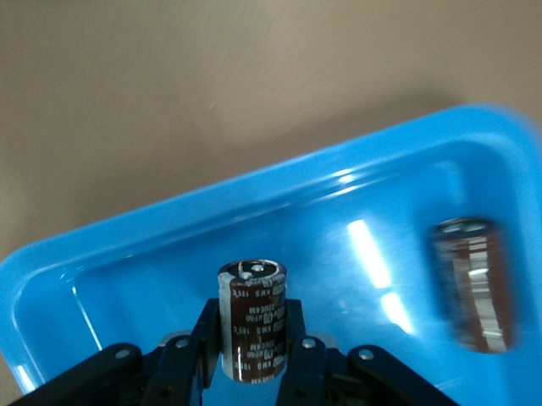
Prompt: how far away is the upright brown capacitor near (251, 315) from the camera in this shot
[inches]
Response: 5.2in.

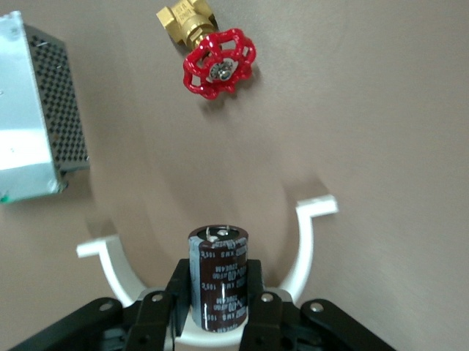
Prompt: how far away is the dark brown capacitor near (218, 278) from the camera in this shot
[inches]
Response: 5.3in.

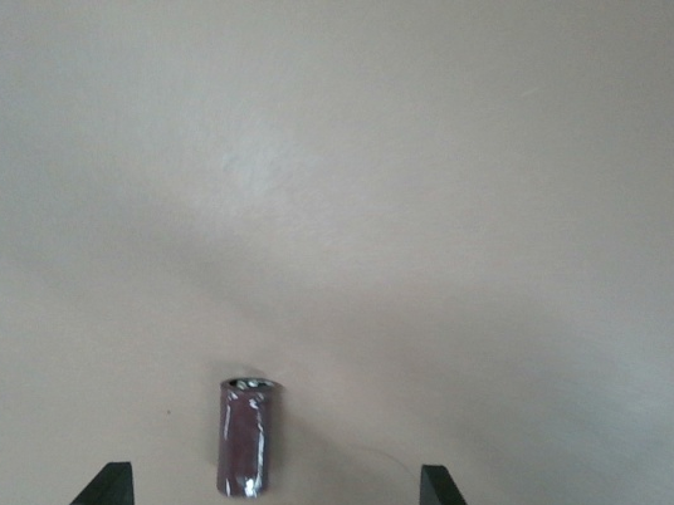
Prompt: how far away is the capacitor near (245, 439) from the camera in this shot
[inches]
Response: 10.5in.

